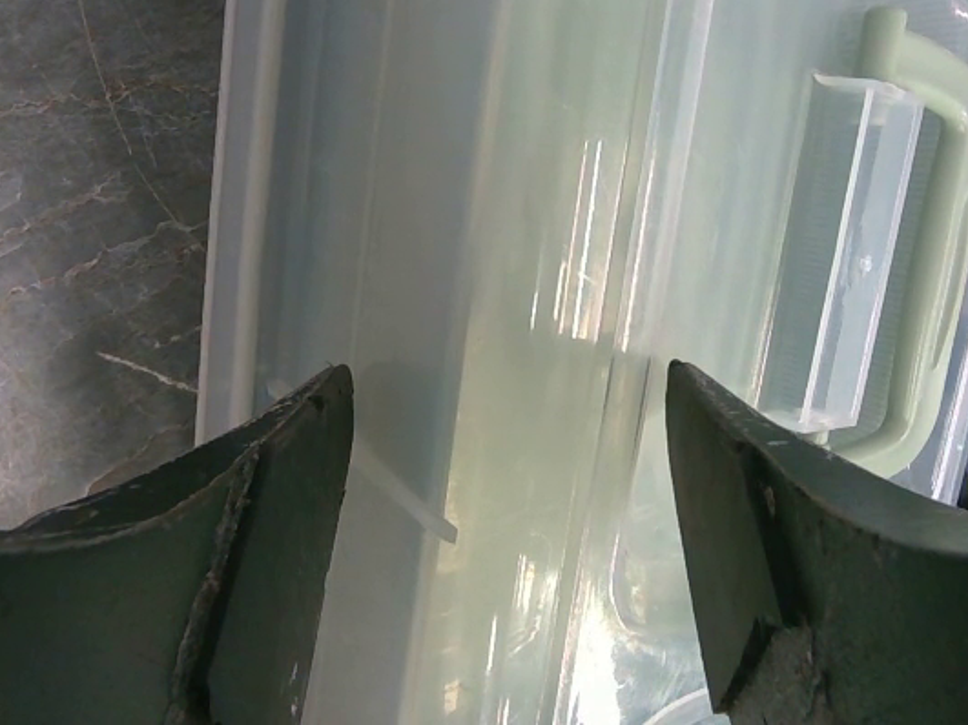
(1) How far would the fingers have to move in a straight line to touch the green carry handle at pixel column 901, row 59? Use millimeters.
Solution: roughly 122mm
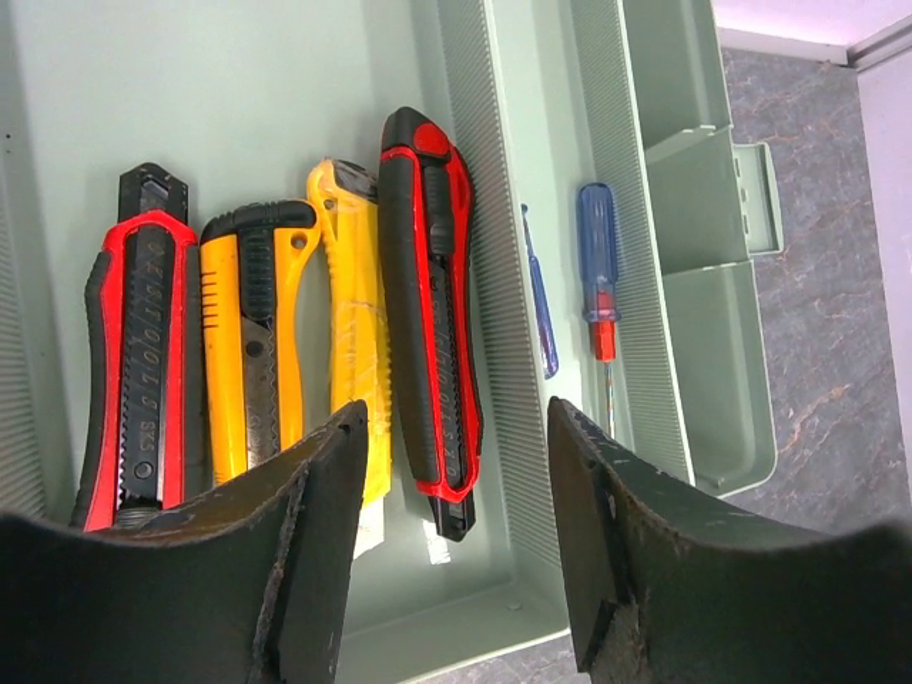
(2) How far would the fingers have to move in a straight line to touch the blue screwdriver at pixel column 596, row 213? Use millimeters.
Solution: roughly 211mm
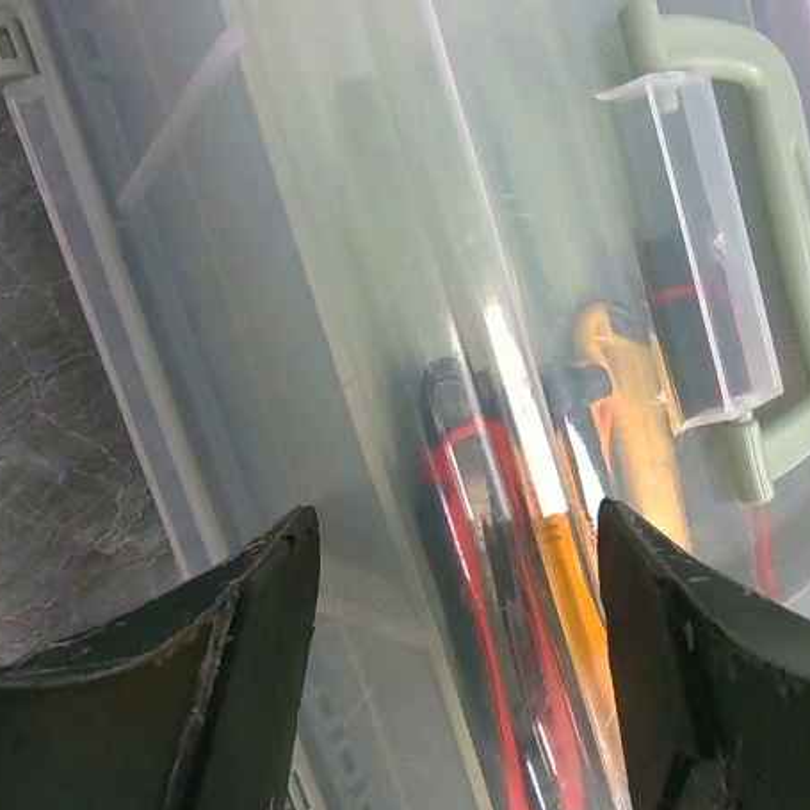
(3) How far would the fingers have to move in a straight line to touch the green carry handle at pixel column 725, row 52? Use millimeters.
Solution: roughly 132mm
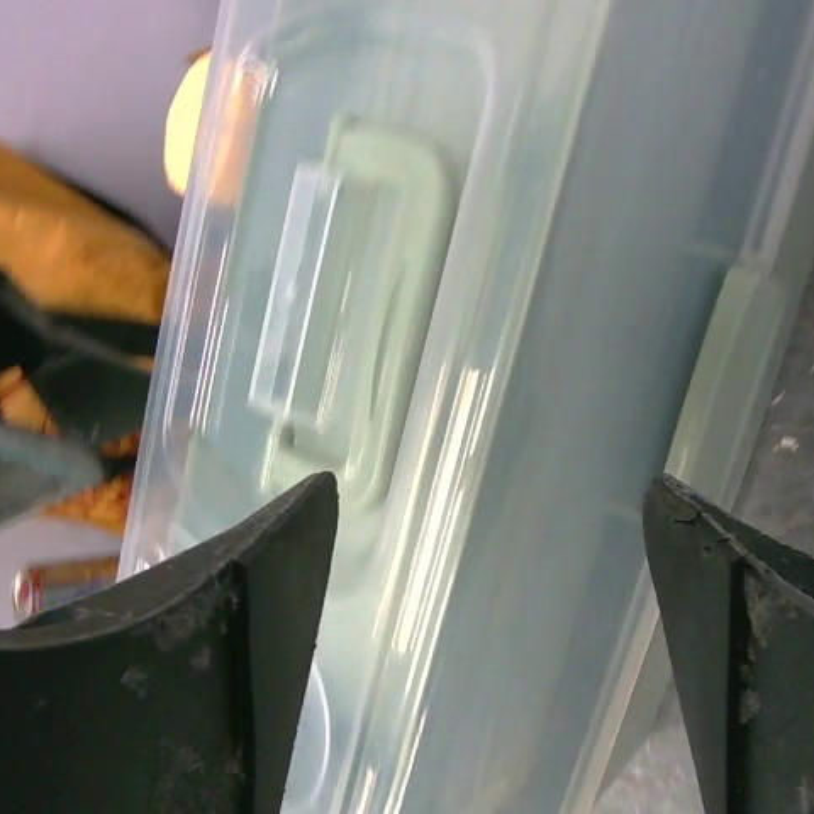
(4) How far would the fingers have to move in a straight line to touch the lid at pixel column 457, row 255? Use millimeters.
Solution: roughly 66mm
